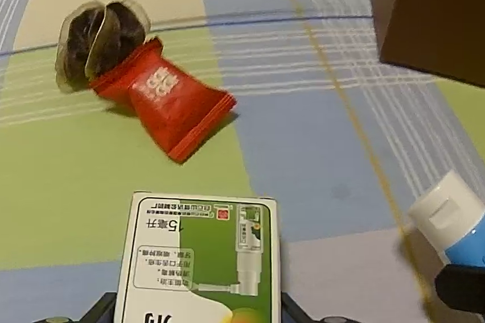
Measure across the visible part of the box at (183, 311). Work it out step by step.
Real span ≈ 5.3 cm
Opposite edges: (116, 310), (280, 313)
Apparent span = √((280 − 116)² + (313 − 310)²) = 164 px
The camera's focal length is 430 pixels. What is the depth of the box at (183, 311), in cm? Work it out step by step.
Depth = focal length × real span ÷ apparent span = 430 × 5.3 ÷ 164 = 13.9 cm
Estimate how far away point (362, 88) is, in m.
0.248
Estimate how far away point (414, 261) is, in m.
0.185
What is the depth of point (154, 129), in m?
0.222
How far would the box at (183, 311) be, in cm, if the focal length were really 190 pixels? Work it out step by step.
Depth = focal length × real span ÷ apparent span = 190 × 5.3 ÷ 164 = 6.1 cm
